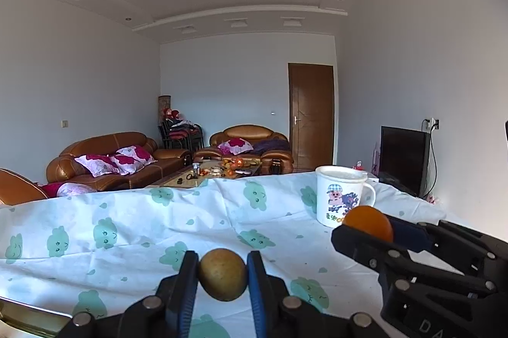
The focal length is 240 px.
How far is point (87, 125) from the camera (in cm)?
264.7
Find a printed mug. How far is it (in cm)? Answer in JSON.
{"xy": [340, 185], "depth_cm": 34.9}
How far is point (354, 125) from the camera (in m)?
3.061
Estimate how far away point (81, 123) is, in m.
2.537
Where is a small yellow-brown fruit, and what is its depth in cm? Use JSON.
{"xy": [223, 278], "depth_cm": 10.3}
